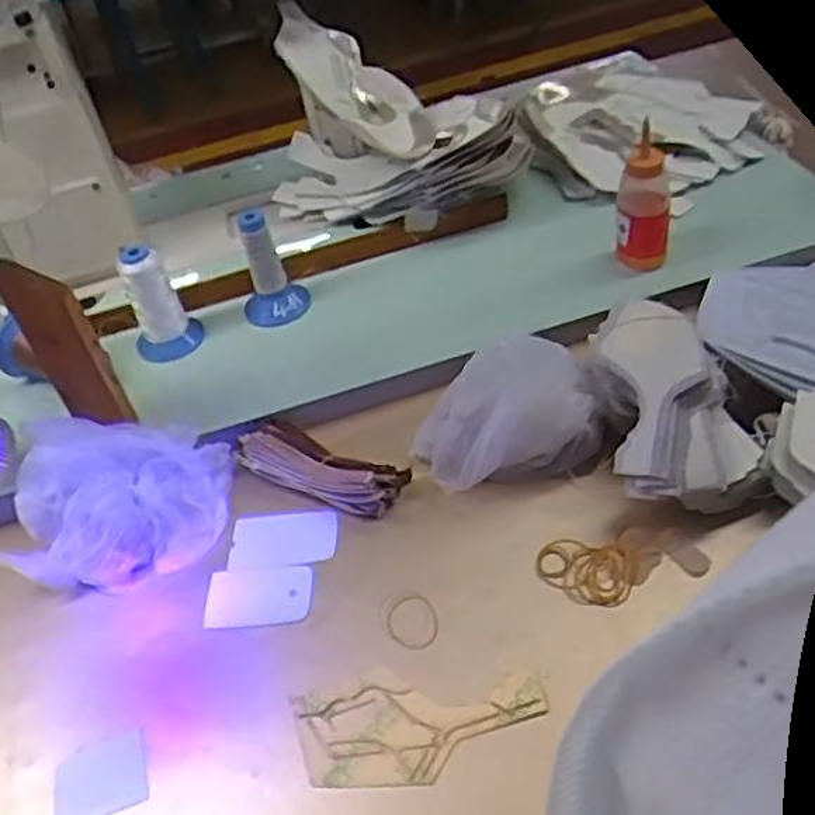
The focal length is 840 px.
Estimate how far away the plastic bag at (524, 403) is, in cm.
68.5
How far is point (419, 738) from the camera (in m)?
0.567
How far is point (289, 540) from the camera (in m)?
0.697
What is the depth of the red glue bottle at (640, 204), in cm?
79.9
